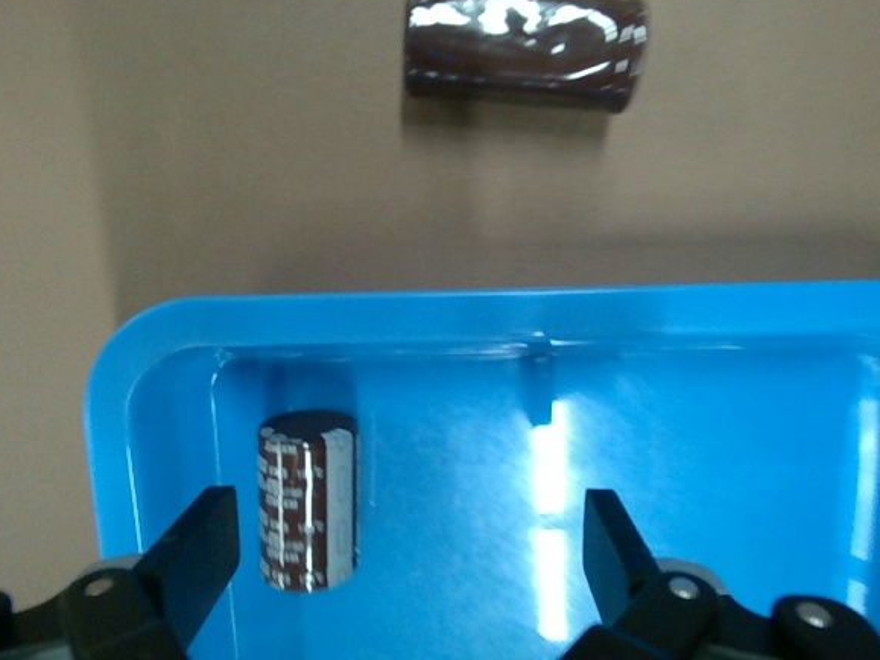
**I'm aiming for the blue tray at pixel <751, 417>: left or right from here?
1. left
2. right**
2

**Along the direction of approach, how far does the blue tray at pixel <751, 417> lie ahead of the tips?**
0.026 m.

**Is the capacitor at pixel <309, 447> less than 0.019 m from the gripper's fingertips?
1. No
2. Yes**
1

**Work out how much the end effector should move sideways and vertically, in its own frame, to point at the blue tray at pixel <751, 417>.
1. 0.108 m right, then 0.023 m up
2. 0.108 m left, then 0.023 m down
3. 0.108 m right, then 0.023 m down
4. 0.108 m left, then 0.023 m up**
1

